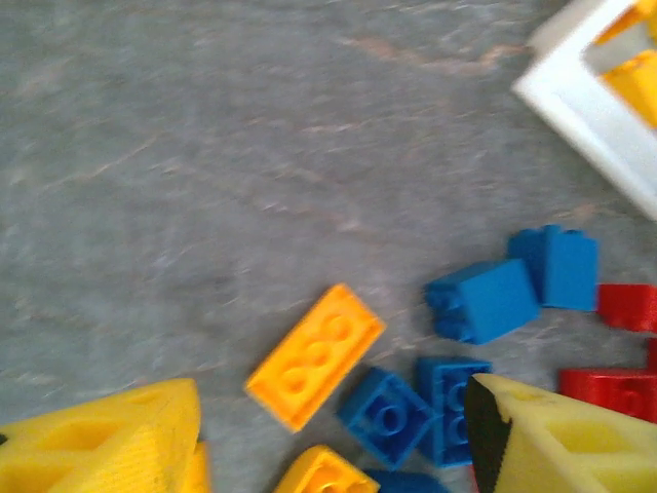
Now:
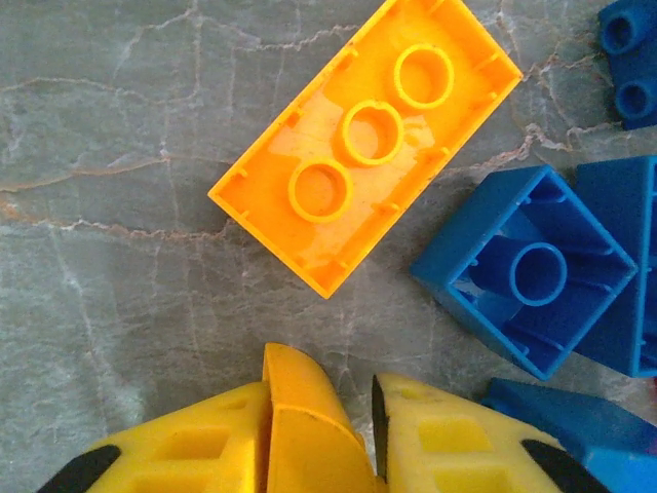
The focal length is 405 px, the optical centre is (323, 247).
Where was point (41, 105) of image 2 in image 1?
[170, 339]
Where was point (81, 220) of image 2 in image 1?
hidden
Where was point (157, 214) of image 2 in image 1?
[217, 387]
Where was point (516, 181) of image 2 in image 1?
[380, 377]
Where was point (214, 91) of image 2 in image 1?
[246, 330]
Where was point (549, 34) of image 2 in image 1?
[404, 294]
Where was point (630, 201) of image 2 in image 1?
[432, 384]
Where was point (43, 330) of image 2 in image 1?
hidden
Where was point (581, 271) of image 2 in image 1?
[415, 415]
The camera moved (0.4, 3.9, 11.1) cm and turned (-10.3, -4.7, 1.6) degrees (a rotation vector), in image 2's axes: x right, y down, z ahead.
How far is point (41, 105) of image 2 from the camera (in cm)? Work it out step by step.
Match in image 1: (170, 339)
Lens distortion: small
With the camera's turn undone = (170, 339) rotated by (10.3, 4.7, -1.6) degrees = (212, 267)
Disparity in x = 212 - 41 = 171 px
Pixels from centre = 212 - 323 = -111 px
Depth = (focal length · move right - pixels from centre · move ahead) / disparity = (405 · 0.4 - (-111) · 11.1) / 171 = (162 - (-1232.1)) / 171 = 1394.1 / 171 = 8.2 cm
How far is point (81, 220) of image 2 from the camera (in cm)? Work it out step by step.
Match in image 1: hidden, so can't triangulate
Depth by eye ≈ 8.5 cm
